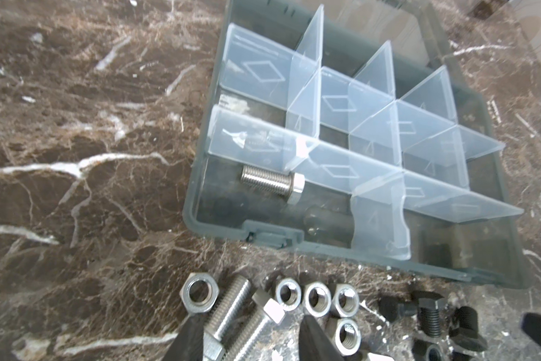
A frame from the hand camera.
Prompt: In a coordinate system for this image where y increases upward, would the silver nut at pixel <196, 307> get a higher y value than the silver screw at pixel <287, 185>?
Response: No.

Prompt: Sorting by position in the frame with the highest in the image listed first, which of the silver screw at pixel <287, 185> or the silver nut at pixel <196, 307> comes first?
Response: The silver screw.

Prompt: If the silver screw at pixel <287, 185> and the silver nut at pixel <196, 307> exchange spots in this image, where does the silver nut at pixel <196, 307> sit relative to the silver screw at pixel <287, 185>, left or right?
Response: Right.

Prompt: With x increasing to the right across the image, is the x-coordinate of the silver screw at pixel <287, 185> greater than that of the silver nut at pixel <196, 307>?
Response: Yes.

